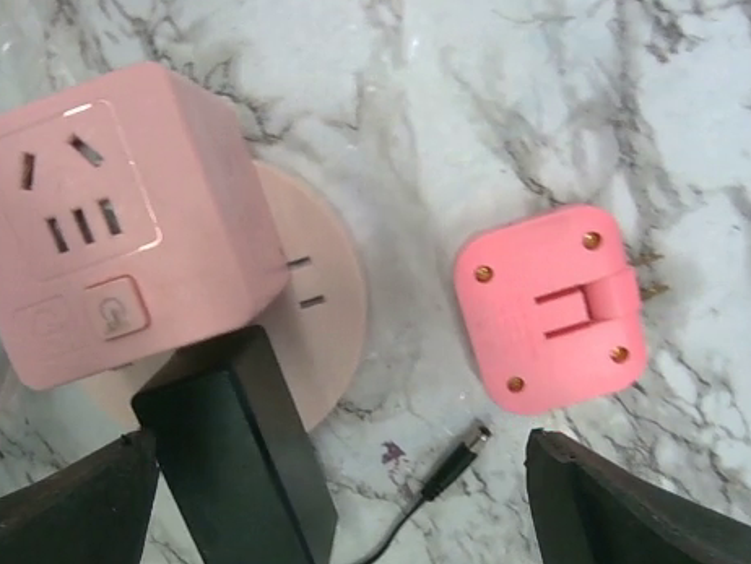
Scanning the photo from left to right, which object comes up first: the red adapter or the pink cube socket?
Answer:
the pink cube socket
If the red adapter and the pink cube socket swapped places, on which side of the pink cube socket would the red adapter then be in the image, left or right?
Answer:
left
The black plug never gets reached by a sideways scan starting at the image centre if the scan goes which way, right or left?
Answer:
right
